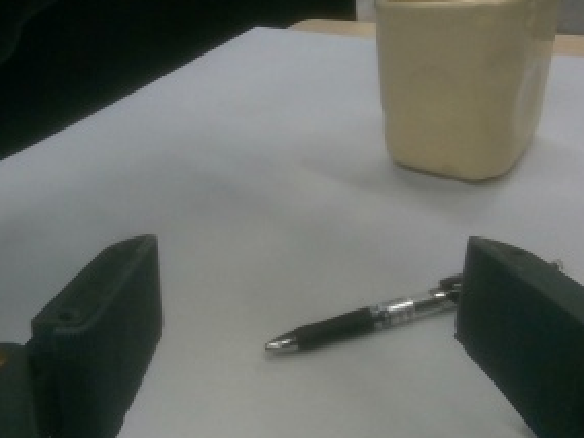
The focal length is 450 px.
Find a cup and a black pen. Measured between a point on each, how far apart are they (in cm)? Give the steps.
Cup: at (463, 33), depth ≈ 22.4 cm
Black pen: at (404, 309), depth ≈ 21.7 cm
Offset across the image ≈ 14.2 cm
Depth offset = 22.4 − 21.7 = 0.7 cm
Straight-line distance = √(offset across the image² + depth offset²) = √(14.2² + 0.7²) = 14.2 cm
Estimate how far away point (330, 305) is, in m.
0.24
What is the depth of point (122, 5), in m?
0.89
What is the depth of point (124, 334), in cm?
7.7
